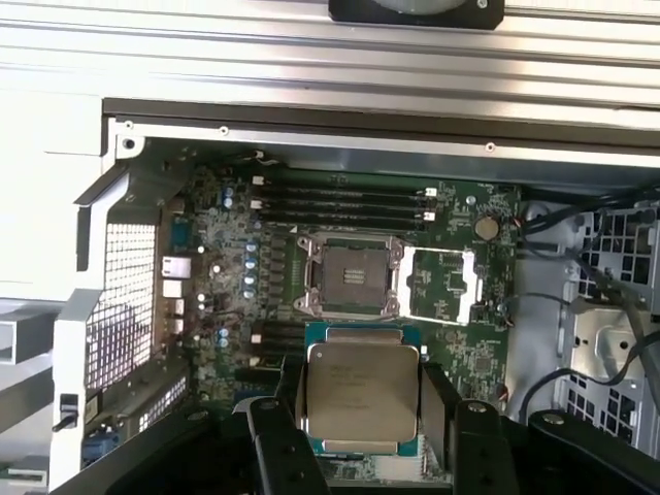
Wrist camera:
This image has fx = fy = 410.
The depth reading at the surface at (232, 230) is 36.4 centimetres.
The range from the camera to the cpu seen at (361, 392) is 15.8 centimetres.
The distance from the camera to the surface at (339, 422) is 15.8 centimetres.
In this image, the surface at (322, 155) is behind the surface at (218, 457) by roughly 20.3 centimetres.
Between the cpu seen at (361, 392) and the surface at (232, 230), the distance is 24.1 centimetres.
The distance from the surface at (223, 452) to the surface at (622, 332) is 29.4 centimetres.
